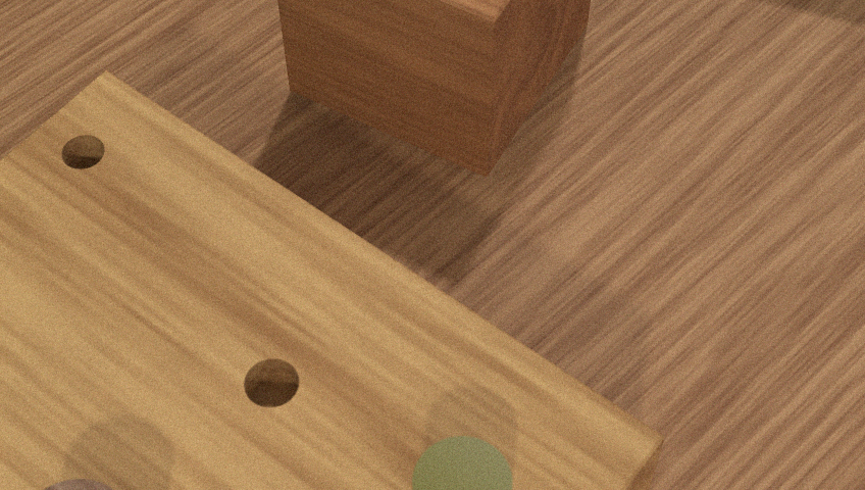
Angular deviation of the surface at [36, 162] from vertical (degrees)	90
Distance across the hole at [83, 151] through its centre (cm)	0.7
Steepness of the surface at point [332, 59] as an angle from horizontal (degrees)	90
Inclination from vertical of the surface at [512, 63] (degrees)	0
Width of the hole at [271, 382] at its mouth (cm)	0.8
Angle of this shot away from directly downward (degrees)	33
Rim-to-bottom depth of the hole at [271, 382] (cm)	0.7
